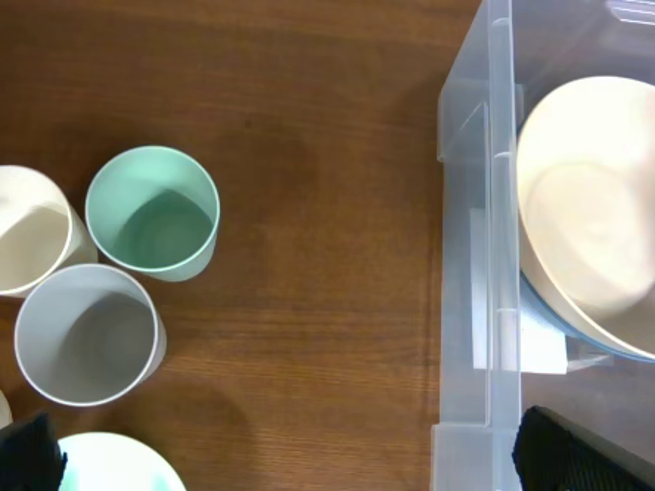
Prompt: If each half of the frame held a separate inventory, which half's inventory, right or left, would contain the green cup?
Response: left

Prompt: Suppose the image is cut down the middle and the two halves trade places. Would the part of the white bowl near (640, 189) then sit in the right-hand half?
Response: no

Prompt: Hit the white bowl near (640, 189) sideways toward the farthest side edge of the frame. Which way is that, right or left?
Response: left

